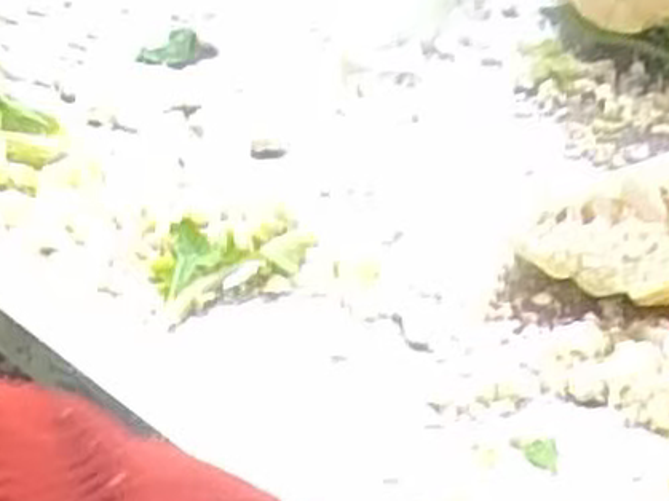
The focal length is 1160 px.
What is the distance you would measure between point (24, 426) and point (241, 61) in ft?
1.714

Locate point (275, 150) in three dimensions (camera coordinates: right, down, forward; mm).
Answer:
(-35, -59, 681)

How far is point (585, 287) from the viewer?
0.584m

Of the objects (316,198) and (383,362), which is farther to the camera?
(316,198)

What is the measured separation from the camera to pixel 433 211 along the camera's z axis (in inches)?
25.43

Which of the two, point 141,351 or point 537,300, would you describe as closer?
point 141,351

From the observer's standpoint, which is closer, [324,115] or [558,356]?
[558,356]

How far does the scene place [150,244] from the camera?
593mm

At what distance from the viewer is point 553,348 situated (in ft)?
1.820

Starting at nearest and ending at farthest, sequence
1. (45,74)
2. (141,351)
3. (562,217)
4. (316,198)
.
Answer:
(141,351)
(562,217)
(316,198)
(45,74)

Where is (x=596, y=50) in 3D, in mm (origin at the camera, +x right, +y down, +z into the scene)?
(163, -127, 765)

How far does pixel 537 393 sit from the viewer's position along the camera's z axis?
1.775 feet

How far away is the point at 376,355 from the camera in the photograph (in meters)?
0.552

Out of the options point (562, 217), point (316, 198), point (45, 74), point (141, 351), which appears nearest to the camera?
point (141, 351)

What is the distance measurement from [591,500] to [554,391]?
0.059 metres

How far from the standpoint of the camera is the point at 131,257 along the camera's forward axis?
580mm

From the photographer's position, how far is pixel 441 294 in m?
0.594

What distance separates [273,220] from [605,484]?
205 mm

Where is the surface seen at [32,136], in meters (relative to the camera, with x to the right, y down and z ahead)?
(-0.168, -0.064, 0.633)

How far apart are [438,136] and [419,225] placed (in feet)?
0.292

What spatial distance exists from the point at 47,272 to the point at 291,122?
8.01 inches

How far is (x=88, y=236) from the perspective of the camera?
0.574 meters

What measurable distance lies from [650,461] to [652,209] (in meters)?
0.123
